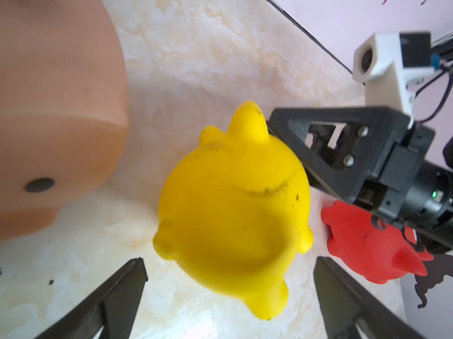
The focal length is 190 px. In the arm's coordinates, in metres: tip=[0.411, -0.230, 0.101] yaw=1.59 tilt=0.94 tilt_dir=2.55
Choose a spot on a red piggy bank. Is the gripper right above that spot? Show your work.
Red piggy bank: at (366, 249)
Where the gripper would land: (166, 247)
Gap right in the picture ≈ 0.251 m
Gap up in the picture ≈ -0.018 m
Picture right, in the arm's axes = (cos(yaw), sin(yaw)) = (cos(1.59), sin(1.59)) = (-0.019, 1.000)
Picture up, in the arm's axes = (-sin(yaw), cos(yaw)) = (-1.000, -0.019)
Move = gap right × picture right + gap up × picture up = 0.251 × (-0.019, 1.000) + (-0.018) × (-1.000, -0.019) = (0.013, 0.251) m
Target = tip + move = (0.411, -0.230) + (0.013, 0.251) = (0.424, 0.021) m
Distance to move = √(0.013² + 0.251²) = 0.251 m
Lined up (within 0.02 m)? 0.251 ≥ 0.02, so no
